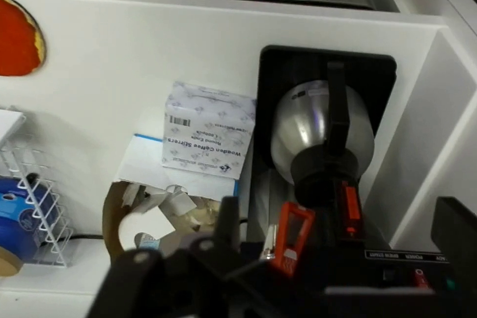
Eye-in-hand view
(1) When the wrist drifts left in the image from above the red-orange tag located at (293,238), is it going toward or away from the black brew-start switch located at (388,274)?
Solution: Away from
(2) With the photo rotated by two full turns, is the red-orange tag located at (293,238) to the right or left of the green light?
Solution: Left
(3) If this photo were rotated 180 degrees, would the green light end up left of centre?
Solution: Yes
